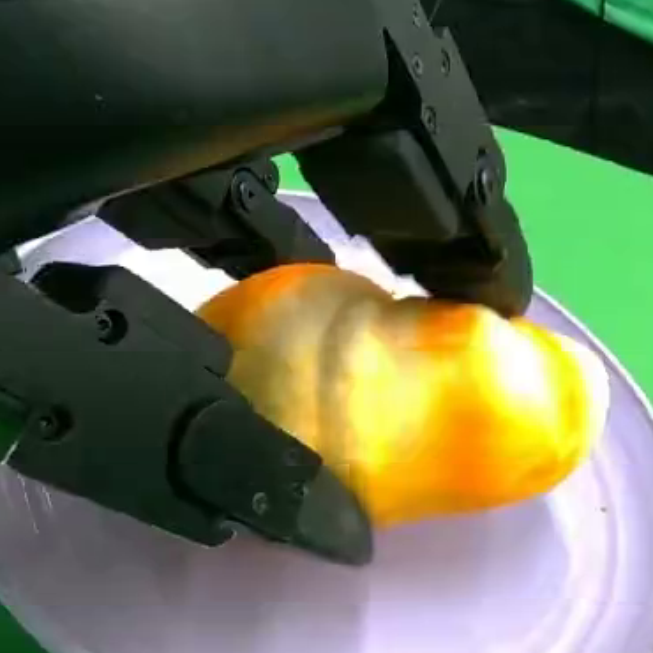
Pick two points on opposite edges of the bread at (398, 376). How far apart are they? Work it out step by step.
True span ≈ 4.3 cm
Endpoints: (364, 503), (419, 298)
Span in the image = √((419 − 364)² + (503 − 298)²) = 212 px
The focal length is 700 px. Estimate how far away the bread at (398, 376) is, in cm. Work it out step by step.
Distance = focal length × true span / span in the image = 700 × 4.3 / 212 = 14.2 cm
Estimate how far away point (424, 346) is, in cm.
13.8
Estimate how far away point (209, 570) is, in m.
0.15
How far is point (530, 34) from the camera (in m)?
0.80
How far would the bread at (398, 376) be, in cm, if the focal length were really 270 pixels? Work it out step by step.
Distance = focal length × true span / span in the image = 270 × 4.3 / 212 = 5.5 cm
